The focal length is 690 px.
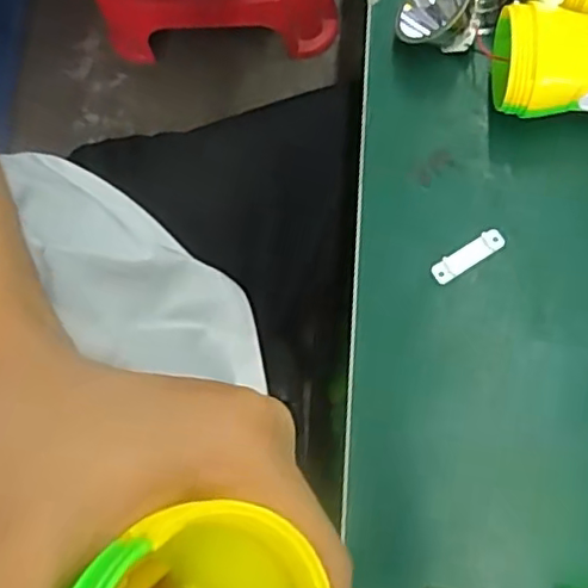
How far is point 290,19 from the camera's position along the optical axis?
117.7 centimetres

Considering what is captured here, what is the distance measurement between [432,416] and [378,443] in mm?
26

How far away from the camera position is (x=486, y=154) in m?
0.325

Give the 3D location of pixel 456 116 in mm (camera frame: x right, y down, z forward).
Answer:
(82, -90, 332)

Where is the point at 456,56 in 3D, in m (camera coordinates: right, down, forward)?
(0.085, -0.124, 0.342)

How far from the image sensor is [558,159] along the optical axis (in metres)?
0.315

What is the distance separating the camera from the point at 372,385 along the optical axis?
30.6cm

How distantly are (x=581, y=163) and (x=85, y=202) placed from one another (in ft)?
1.048

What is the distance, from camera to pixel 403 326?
31.0 centimetres

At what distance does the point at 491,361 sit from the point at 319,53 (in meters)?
1.077

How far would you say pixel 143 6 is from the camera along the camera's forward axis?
1.185m

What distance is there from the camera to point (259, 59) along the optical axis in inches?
49.02

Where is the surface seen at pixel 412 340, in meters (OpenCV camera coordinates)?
(0.055, 0.021, 0.308)

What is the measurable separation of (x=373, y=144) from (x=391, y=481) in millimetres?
157

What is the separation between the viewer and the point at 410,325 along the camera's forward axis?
1.017 feet

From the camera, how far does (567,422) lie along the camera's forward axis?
0.945 ft
